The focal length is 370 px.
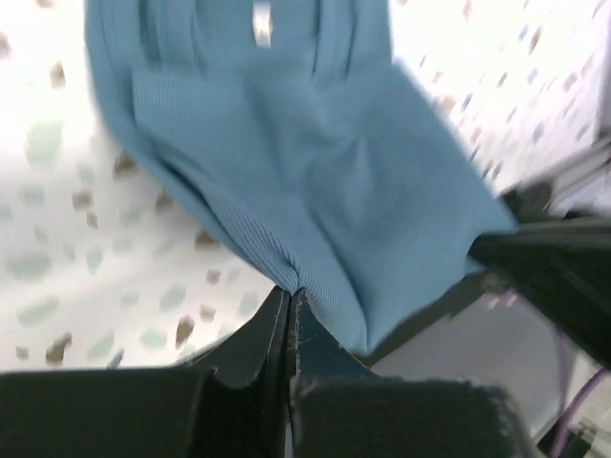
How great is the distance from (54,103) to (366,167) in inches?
6.93

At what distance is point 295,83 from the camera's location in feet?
0.802

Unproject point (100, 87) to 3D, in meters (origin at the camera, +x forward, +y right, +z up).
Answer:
(0.192, -0.110, 0.076)

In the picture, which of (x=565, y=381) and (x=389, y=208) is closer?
(x=389, y=208)

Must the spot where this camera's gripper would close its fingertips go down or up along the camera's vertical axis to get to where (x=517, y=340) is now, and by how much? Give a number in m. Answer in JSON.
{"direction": "down", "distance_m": 0.137}

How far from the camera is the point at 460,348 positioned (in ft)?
1.528

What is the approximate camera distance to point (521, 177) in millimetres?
453

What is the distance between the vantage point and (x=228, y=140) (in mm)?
225

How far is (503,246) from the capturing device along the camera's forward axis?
7.07 inches

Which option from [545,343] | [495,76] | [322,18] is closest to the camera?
[322,18]

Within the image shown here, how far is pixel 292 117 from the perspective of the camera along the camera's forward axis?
24.3 cm

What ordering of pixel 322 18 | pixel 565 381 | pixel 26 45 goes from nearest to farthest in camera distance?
pixel 26 45 → pixel 322 18 → pixel 565 381

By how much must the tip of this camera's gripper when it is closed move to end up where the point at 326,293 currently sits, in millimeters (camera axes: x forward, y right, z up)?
(15, 14, -2)

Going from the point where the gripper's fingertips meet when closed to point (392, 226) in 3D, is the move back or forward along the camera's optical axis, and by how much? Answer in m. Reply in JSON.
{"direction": "forward", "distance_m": 0.057}

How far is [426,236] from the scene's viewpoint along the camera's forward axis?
19.6cm

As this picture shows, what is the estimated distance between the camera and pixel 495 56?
0.366 meters

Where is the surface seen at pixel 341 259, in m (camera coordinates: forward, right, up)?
(0.198, 0.016, -0.014)

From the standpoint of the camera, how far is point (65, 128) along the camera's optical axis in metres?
0.191

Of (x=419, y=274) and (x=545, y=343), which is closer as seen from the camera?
(x=419, y=274)

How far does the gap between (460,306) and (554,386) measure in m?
0.427

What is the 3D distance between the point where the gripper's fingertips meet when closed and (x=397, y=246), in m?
0.074

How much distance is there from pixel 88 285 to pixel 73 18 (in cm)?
14.2

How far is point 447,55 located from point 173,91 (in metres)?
0.245

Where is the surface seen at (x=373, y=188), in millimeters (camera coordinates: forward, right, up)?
(229, 38, 27)

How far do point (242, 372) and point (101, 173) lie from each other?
18.1cm

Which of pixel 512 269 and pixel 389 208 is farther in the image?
pixel 389 208

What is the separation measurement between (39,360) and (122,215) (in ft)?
0.315
